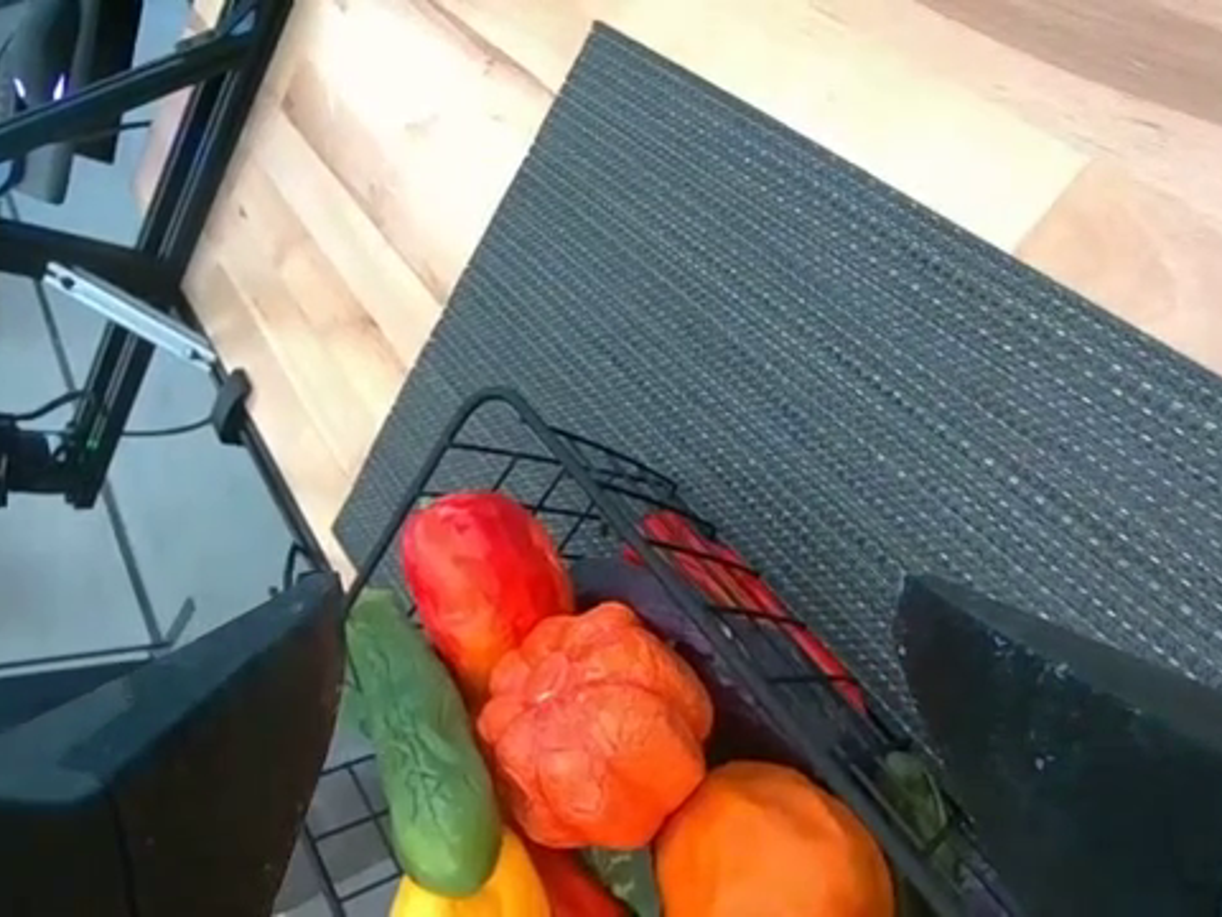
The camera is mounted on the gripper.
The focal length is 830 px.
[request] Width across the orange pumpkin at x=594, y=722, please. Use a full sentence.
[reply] The physical width of the orange pumpkin at x=594, y=722 comes out to 73 millimeters.
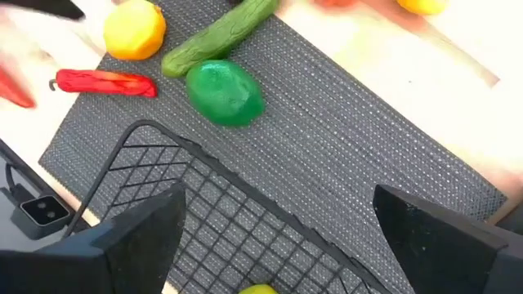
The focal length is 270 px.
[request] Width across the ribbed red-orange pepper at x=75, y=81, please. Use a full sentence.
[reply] The physical width of the ribbed red-orange pepper at x=75, y=81 comes out to 27 millimeters.
